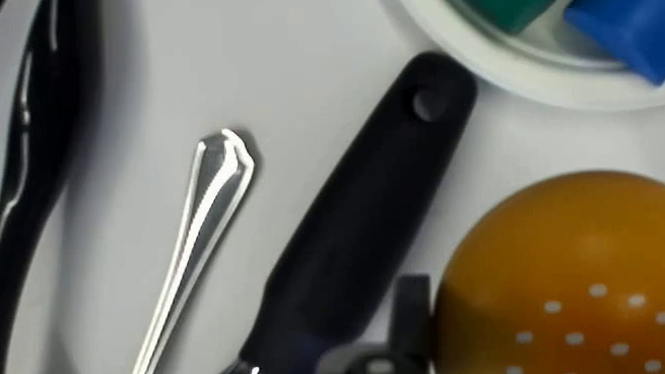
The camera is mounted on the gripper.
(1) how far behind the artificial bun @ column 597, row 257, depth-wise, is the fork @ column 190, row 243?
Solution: 12.7cm
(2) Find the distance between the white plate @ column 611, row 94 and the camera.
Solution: 20.7cm
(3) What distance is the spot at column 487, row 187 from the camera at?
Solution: 23.6cm
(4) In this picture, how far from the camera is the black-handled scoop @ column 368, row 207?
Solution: 22.1cm
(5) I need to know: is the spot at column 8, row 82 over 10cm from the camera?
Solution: yes
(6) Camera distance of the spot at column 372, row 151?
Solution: 22.2cm
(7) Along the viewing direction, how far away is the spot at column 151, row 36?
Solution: 26.6cm
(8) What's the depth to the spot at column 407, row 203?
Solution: 22.0cm
